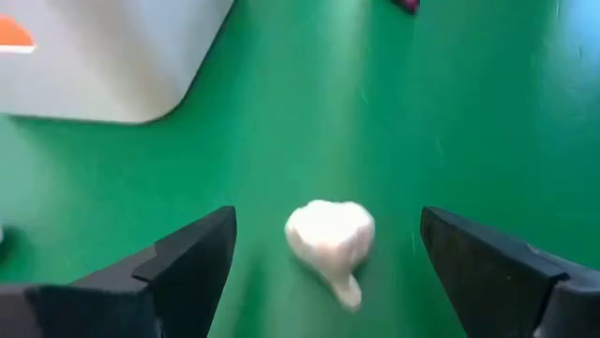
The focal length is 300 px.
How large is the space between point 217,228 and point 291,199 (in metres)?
0.059

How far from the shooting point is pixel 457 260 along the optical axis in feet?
0.284

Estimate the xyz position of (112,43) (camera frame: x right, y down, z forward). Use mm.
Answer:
(-84, -57, 132)

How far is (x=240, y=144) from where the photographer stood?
0.165m

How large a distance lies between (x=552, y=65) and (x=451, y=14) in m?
0.078

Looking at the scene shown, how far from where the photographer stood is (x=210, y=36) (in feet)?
0.703

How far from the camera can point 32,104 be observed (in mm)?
176

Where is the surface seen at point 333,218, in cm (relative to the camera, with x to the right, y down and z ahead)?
(1.1, 1.6, 10.7)

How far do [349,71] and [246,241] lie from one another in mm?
125

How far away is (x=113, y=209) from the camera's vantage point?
147 millimetres

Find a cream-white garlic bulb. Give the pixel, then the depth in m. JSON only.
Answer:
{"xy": [330, 241], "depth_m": 0.101}

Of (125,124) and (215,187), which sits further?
(125,124)

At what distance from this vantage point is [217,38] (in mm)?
229

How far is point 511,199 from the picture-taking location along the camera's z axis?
0.443 ft

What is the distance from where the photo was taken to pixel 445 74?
186 millimetres

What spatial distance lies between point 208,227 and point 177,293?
22 millimetres

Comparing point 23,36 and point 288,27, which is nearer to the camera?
point 23,36

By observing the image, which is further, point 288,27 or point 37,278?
point 288,27
